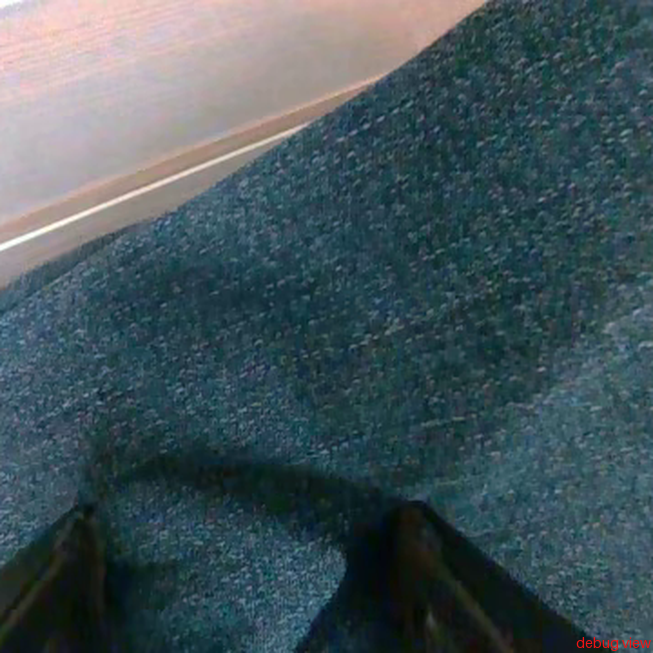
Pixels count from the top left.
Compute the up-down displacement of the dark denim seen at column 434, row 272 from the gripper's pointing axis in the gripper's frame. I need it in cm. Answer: 3.9 up
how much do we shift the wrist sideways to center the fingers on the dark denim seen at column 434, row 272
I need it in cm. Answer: 2.9 to the right
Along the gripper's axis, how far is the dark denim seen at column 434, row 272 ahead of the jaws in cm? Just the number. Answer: 1.6
